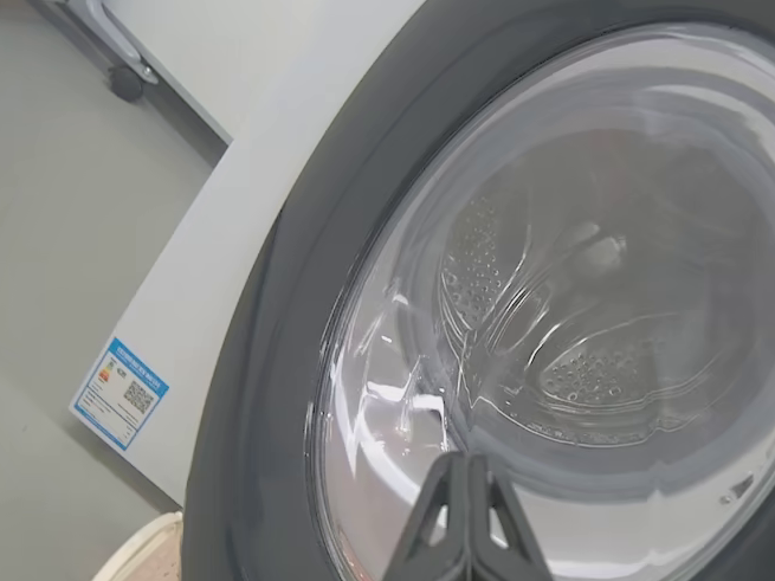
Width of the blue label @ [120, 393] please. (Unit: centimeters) 6.5 centimeters
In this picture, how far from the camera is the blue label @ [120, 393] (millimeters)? 517 millimeters
